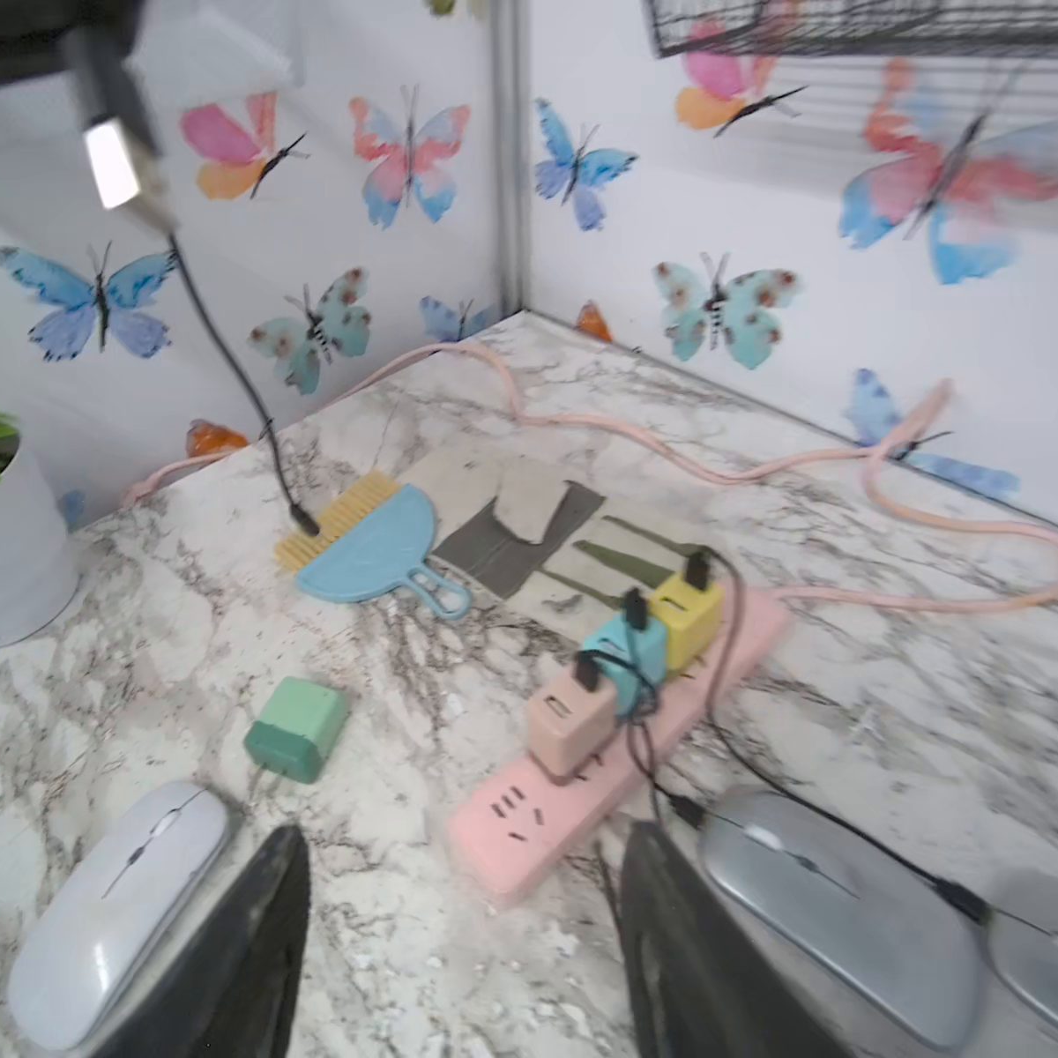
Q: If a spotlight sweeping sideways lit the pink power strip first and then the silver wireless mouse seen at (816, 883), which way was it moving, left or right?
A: right
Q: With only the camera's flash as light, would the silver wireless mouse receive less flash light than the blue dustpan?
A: no
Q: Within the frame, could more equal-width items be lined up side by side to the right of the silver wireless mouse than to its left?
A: no
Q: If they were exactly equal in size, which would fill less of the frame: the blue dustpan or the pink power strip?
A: the blue dustpan
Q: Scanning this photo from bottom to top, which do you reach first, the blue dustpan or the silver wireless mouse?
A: the silver wireless mouse
